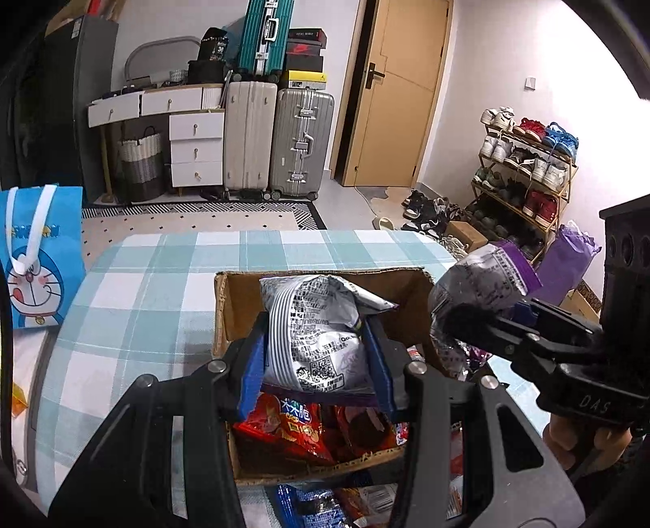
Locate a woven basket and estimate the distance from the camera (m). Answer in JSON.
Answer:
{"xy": [140, 161], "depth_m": 1.616}

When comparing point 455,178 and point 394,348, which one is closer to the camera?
point 394,348

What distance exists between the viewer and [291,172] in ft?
6.67

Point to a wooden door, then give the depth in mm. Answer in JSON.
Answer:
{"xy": [400, 89], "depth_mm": 2186}

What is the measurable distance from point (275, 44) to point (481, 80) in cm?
216.3

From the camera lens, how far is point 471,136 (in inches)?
83.22

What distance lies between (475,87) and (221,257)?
3.03m

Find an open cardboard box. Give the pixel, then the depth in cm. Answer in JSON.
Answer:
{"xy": [240, 296], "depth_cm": 27.5}

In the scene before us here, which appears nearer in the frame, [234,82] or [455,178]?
[234,82]

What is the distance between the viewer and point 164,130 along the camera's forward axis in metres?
1.71

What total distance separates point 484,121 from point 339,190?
1605mm

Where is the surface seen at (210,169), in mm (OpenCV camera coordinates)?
(-879, -720, 1871)

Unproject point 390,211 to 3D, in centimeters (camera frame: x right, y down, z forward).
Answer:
(67.6, -40.3, 221.3)

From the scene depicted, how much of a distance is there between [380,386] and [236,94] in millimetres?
2029

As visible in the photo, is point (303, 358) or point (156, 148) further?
point (156, 148)

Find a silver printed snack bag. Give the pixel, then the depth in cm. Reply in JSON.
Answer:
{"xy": [320, 337], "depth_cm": 10.7}

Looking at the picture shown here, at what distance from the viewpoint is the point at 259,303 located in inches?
11.28

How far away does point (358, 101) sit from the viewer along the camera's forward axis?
216.6 cm

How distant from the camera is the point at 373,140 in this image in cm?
247.6

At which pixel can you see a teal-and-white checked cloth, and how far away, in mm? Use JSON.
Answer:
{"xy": [134, 293], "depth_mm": 368}

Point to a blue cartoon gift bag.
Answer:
(34,252)

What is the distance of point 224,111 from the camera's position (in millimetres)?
1618

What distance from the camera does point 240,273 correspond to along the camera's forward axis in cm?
26.1
